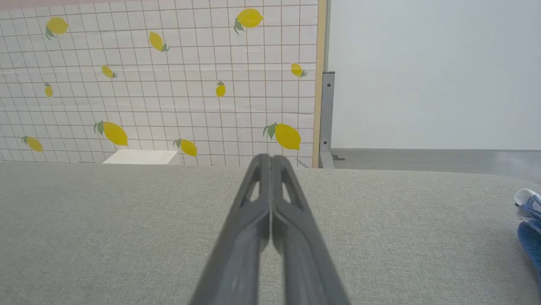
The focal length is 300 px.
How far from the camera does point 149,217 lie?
0.350 meters

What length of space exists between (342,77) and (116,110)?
0.765m

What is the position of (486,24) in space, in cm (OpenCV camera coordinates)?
(65.9, -38.8, 90.4)

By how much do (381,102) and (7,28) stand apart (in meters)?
1.246

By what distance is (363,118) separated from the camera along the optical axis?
107.4 centimetres

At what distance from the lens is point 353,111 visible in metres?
1.067

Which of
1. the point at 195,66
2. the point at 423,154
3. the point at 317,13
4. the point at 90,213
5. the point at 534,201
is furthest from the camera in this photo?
the point at 423,154

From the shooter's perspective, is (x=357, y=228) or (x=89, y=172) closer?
(x=357, y=228)

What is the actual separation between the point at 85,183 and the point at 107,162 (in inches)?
24.11

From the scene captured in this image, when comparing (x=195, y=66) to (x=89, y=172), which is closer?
(x=89, y=172)

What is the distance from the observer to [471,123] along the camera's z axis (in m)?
1.047

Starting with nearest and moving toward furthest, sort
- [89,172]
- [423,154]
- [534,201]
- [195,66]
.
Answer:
1. [534,201]
2. [89,172]
3. [195,66]
4. [423,154]

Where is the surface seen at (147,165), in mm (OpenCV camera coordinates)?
(-199, 22, 484)

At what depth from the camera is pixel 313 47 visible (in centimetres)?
83.4

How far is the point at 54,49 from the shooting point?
2.954 feet

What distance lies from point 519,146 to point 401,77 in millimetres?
504

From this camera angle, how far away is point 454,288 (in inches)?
10.22

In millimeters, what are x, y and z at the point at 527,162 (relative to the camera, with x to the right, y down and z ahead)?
(920, 37, 1096)

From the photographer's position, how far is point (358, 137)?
111.0 centimetres

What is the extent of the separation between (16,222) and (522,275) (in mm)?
525

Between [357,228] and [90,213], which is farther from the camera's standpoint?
[90,213]

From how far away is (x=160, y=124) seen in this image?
38.82 inches

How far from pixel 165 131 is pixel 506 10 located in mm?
1117
